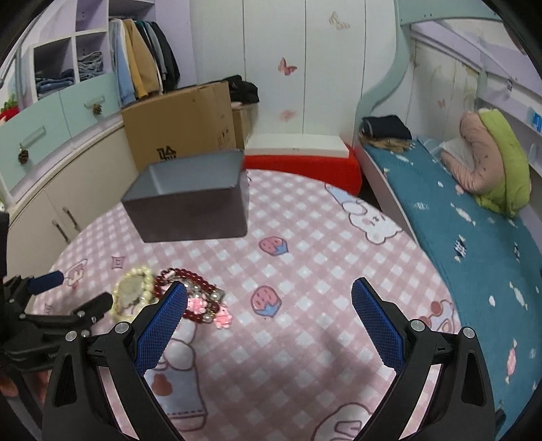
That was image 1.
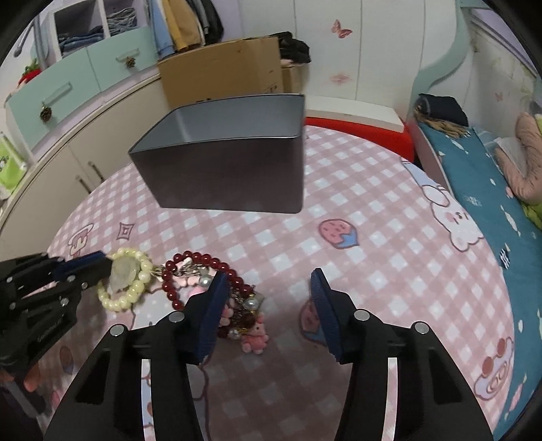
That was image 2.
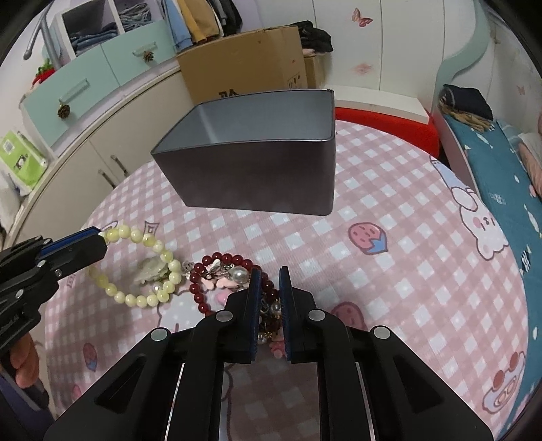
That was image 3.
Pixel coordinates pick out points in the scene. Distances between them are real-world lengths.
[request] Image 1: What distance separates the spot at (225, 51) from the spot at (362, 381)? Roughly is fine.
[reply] The straight-line distance between the spot at (225, 51) and the spot at (362, 381) is 162 cm.
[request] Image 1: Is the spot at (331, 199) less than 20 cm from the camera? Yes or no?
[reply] no
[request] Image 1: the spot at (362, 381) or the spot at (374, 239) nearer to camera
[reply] Of the spot at (362, 381) and the spot at (374, 239), nearest the camera position is the spot at (362, 381).
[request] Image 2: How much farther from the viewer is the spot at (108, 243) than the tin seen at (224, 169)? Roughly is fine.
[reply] Measured from the camera, the spot at (108, 243) sits behind the tin seen at (224, 169) by 3 cm.
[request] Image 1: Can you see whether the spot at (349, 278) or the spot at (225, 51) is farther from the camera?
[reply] Depth comparison of the spot at (349, 278) and the spot at (225, 51): the farther is the spot at (225, 51).
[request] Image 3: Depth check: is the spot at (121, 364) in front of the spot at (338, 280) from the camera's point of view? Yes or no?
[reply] yes
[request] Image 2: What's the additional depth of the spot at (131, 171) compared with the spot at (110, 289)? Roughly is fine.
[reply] The depth gap between the spot at (110, 289) and the farther spot at (131, 171) is 11 cm.
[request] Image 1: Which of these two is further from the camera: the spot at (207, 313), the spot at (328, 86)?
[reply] Seen from the camera, of the spot at (207, 313) and the spot at (328, 86) the further one is the spot at (328, 86).
